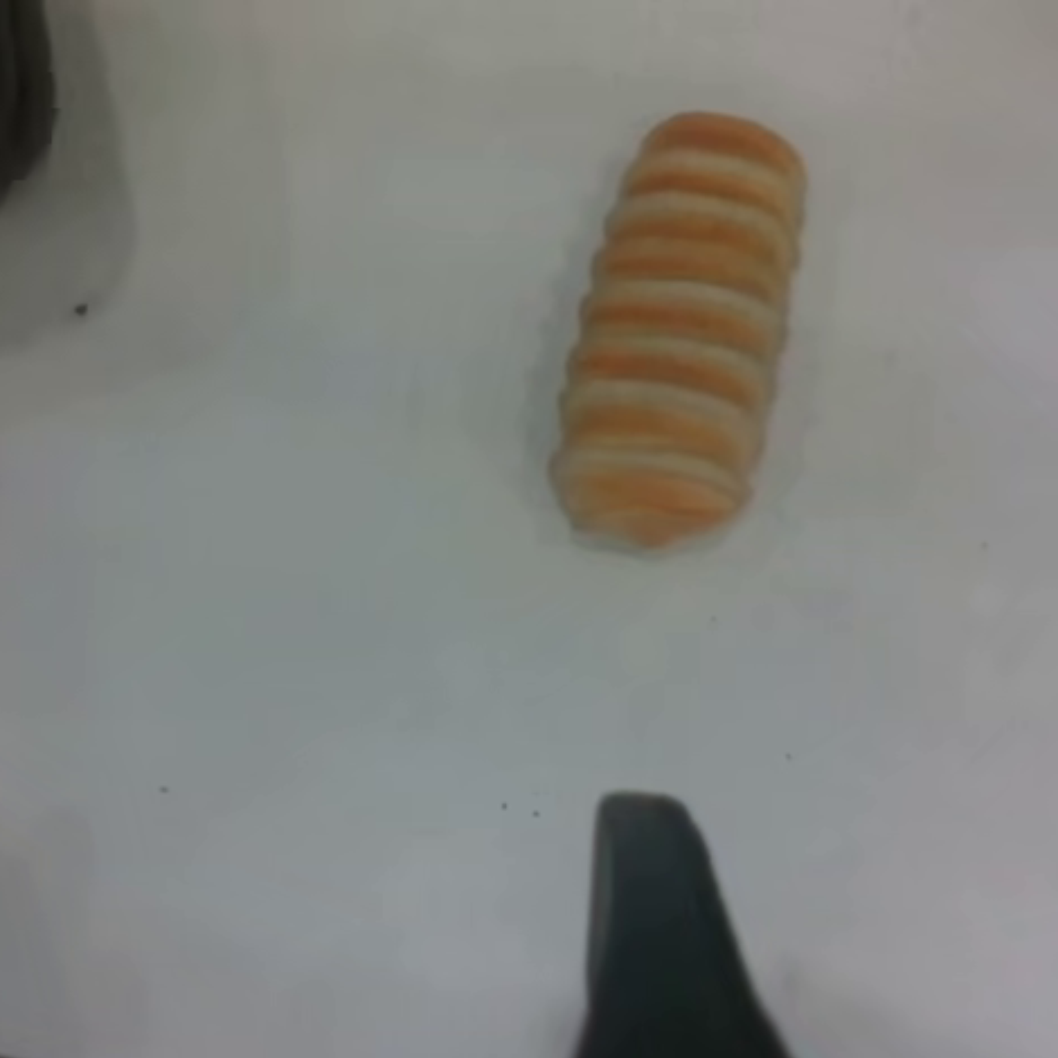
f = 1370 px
The range from the camera to the bread at 683,314 is 41.3 centimeters.
The real width of the bread at 683,314 is roughly 6.1 centimeters.
The actual length of the bread at 683,314 is close to 14.0 centimeters.
